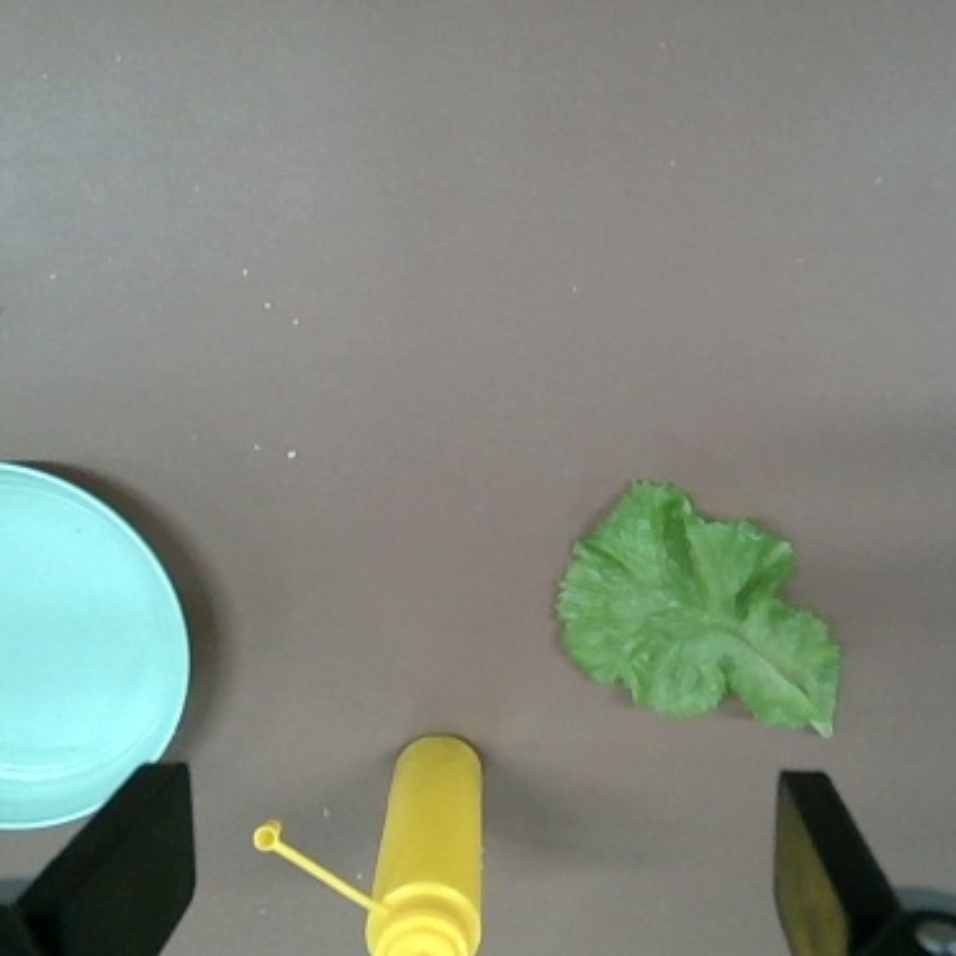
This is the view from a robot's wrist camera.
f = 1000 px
- I want to touch the yellow squeeze bottle at (425,929). How should I move, in my own frame (centimetres)?
- left: 4.1 cm, down: 16.8 cm, forward: 21.9 cm
- How far forward must the end effector still travel before its fingertips draw level with the leaf at (674,612) (centimetres)?
- around 35.2 cm
